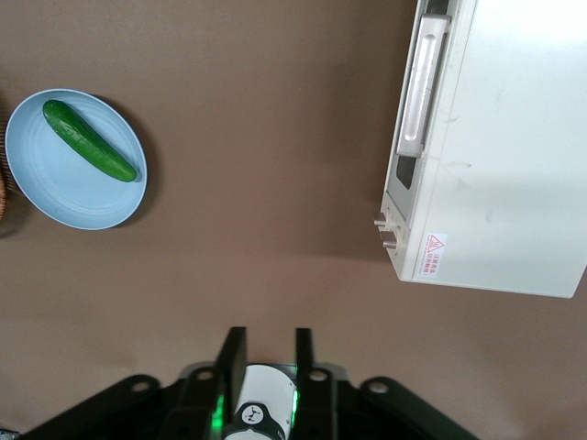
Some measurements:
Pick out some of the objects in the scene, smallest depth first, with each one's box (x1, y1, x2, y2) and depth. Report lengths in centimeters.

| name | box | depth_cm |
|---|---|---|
| green cucumber | [43, 100, 137, 182] | 52.6 |
| light blue plate | [6, 89, 147, 230] | 59.2 |

